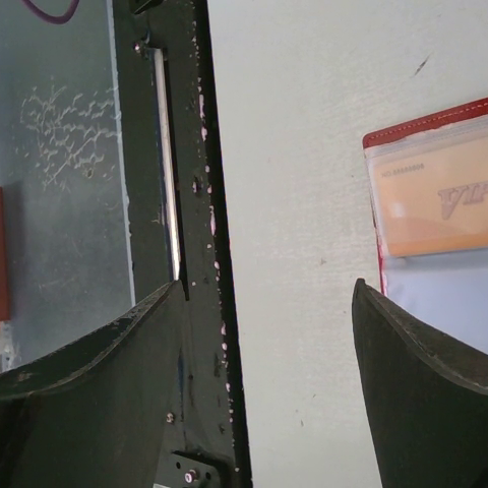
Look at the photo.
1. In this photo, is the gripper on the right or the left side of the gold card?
left
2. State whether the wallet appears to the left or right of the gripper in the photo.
right
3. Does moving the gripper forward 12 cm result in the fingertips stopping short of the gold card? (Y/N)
N
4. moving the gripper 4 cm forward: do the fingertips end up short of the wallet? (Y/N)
Y
